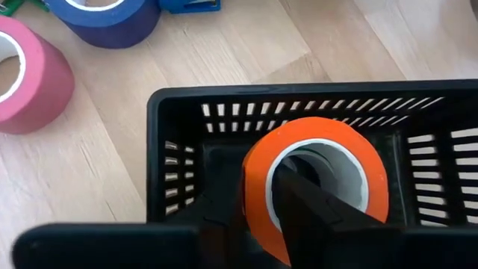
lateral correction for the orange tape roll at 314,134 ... right 18 mm
